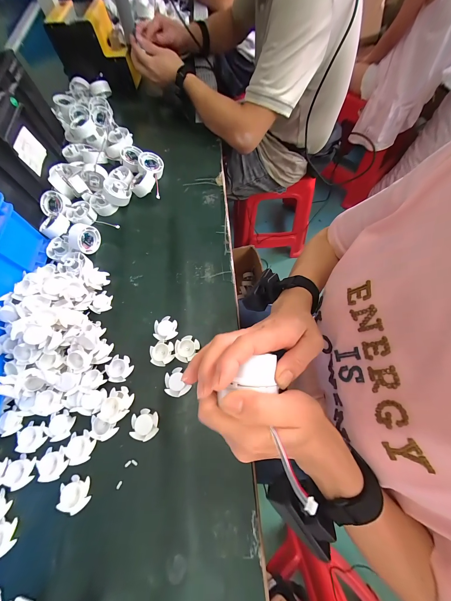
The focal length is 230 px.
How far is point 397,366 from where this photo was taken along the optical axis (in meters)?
0.192

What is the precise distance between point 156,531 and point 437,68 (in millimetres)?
1581

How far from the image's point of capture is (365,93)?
106.2 cm

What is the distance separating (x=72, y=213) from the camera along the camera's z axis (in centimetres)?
47.3

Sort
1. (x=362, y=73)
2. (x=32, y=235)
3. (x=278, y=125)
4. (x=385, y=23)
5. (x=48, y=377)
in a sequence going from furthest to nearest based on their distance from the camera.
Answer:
(x=385, y=23)
(x=362, y=73)
(x=278, y=125)
(x=32, y=235)
(x=48, y=377)

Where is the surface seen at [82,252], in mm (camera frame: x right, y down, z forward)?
(-278, -94, 437)

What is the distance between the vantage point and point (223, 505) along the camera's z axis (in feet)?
0.956

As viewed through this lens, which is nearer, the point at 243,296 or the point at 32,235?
the point at 32,235

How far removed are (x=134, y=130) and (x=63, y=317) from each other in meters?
0.627

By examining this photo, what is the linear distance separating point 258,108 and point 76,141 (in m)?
0.447

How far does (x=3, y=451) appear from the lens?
342 millimetres

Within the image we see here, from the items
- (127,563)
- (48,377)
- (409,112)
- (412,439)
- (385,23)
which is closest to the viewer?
(412,439)

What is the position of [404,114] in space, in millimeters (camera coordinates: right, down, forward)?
(784, -814, 986)

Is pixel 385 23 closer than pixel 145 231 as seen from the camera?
No

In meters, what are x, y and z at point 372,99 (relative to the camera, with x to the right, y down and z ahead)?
(0.640, -0.878, 0.983)

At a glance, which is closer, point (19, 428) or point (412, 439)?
point (412, 439)

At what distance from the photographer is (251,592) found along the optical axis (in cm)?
25.9

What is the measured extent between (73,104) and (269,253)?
950mm

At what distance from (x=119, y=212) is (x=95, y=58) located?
0.453 metres

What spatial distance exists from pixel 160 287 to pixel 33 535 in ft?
1.264

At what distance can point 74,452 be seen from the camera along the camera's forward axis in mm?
323

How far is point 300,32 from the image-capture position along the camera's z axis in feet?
1.416

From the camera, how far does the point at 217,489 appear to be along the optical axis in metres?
0.299
